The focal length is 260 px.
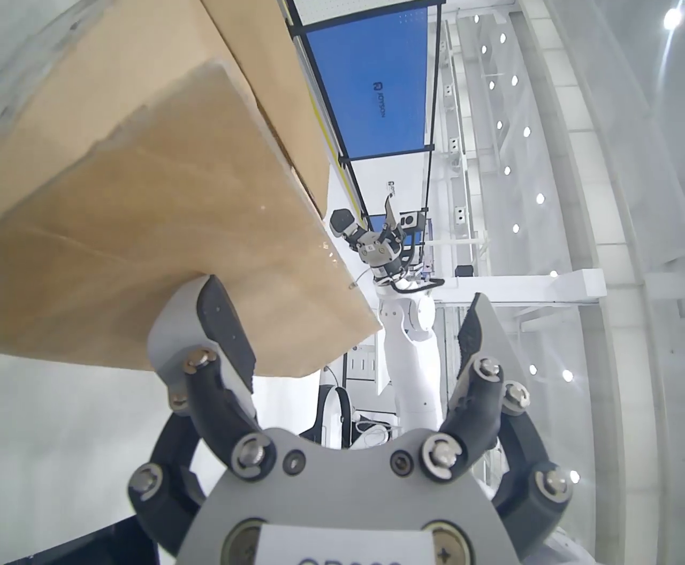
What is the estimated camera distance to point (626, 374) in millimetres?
4342

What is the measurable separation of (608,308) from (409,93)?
5520mm

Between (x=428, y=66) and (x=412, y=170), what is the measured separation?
120.7 centimetres

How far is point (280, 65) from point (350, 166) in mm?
3229

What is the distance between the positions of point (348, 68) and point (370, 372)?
3.076 m

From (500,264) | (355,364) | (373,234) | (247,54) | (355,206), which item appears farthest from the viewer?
(500,264)

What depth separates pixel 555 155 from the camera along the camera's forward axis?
19.009 feet

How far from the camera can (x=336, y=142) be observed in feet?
9.522

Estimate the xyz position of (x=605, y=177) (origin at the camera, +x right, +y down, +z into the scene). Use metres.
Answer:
(5.403, -2.208, 4.982)

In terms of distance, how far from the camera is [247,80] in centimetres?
22.2

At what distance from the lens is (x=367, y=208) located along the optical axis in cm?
415.0

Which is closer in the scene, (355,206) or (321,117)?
(321,117)

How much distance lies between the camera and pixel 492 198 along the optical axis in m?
6.951

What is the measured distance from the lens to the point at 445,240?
683.3cm

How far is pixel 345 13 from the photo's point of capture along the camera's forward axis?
172.8 centimetres

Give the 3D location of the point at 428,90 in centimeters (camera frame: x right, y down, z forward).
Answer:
(73.3, -178.1, 229.5)

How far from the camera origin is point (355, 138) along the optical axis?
2.854 meters

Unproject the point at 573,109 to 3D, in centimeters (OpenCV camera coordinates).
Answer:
(509.8, -392.6, 533.4)

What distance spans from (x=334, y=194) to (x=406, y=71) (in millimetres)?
1324

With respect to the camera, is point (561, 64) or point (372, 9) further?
point (561, 64)

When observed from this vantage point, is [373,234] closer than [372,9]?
Yes

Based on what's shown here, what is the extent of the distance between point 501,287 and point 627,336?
7.956 ft

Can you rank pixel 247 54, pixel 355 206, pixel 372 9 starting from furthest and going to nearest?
pixel 355 206
pixel 372 9
pixel 247 54
